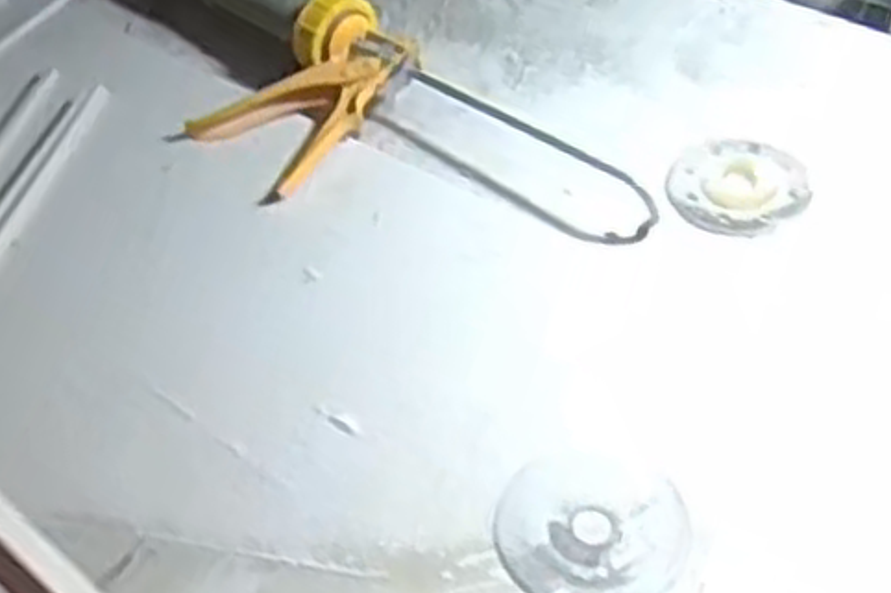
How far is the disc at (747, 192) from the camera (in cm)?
79.4
